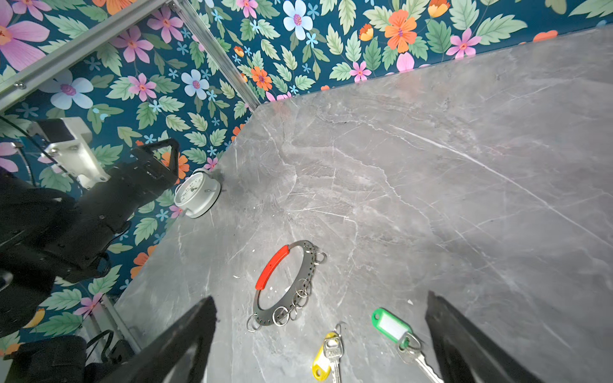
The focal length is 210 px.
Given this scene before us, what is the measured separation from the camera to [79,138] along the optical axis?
11.09 inches

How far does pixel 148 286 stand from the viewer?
0.504 m

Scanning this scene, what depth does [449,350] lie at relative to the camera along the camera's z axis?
69 millimetres

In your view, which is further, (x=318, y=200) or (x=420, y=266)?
(x=318, y=200)

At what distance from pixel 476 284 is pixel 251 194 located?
450 millimetres

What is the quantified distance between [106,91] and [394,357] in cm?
81.9

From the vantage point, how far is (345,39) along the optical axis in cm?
56.2

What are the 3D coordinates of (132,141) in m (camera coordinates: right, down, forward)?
(-0.534, -0.113, 0.604)

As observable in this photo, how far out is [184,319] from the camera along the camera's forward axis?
0.076 m

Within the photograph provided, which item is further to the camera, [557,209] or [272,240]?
[272,240]

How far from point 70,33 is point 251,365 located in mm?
774

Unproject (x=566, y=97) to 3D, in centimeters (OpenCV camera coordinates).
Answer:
(35.3, -11.8, 30.8)

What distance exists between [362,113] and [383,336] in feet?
1.360

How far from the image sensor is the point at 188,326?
0.251ft

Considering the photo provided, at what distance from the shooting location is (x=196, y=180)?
23.41 inches

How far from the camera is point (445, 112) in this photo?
394 millimetres

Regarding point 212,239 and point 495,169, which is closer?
point 495,169

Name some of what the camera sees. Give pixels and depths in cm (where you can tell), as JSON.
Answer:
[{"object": "yellow key", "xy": [326, 356], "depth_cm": 26.0}, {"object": "green key", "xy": [393, 326], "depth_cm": 24.5}, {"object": "keyring", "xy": [310, 262]}]
